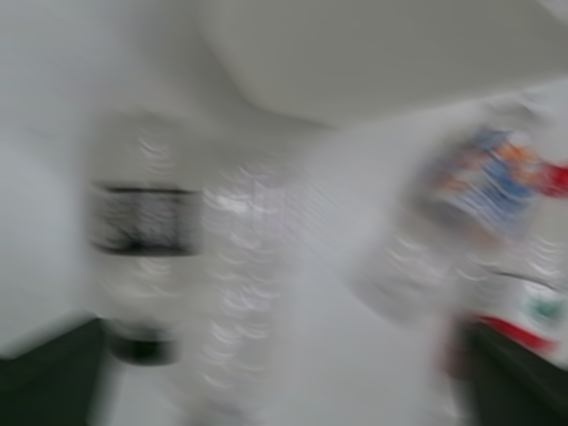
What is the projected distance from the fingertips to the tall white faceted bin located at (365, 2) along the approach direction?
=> 5.9 in
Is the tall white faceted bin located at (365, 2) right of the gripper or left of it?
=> right
